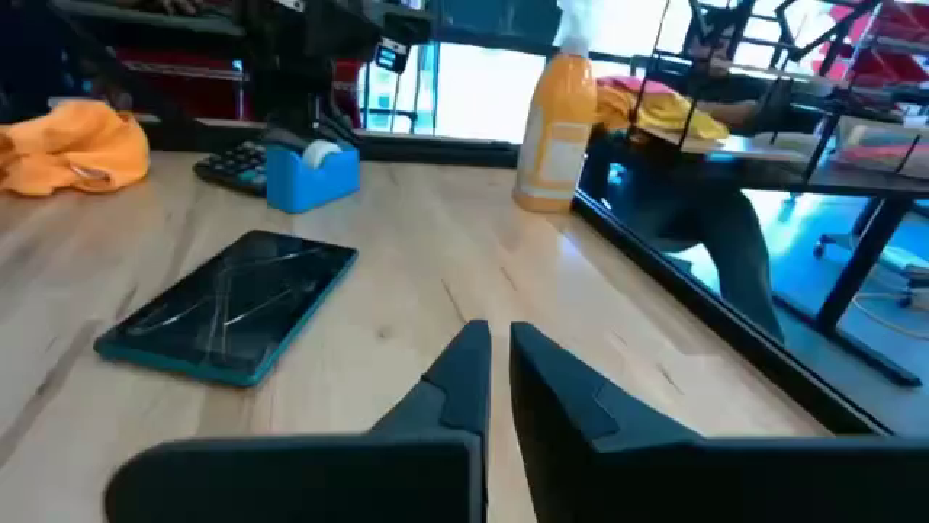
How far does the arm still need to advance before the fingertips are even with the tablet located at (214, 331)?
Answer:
18 centimeters
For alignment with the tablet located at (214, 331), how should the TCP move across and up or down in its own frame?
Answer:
18 centimeters to the left; 10 centimeters down
